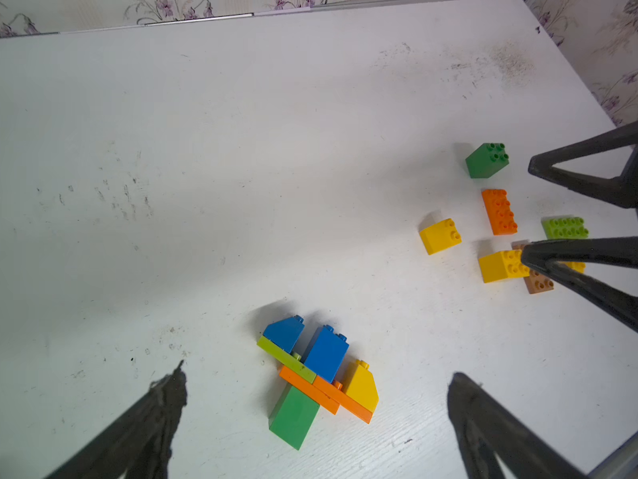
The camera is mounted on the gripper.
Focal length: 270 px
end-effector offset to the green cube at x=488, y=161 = Right 24.2 centimetres / up 0.7 centimetres / forward 31.5 centimetres
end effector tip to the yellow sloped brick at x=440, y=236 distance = 29.3 centimetres
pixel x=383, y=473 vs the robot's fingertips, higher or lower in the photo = Lower
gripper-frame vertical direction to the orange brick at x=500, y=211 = Down
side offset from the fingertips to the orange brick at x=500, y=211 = Right 26.2 centimetres
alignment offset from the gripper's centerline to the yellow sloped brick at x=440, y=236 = Right 15.8 centimetres / down 6.4 centimetres
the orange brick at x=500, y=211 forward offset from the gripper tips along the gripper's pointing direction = 28.9 centimetres
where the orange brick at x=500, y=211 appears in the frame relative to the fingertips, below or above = Above
